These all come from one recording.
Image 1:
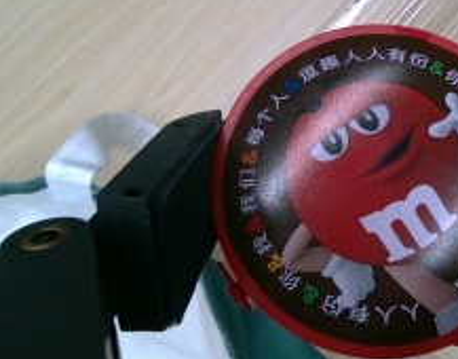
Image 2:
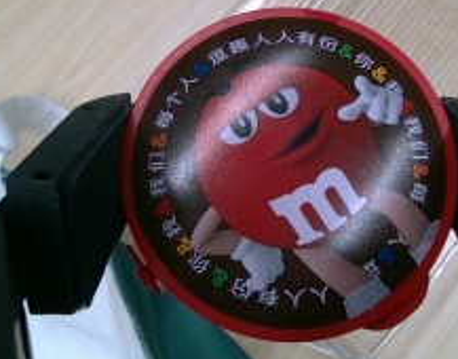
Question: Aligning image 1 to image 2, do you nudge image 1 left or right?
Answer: Left

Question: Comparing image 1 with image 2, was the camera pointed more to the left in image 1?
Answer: Yes

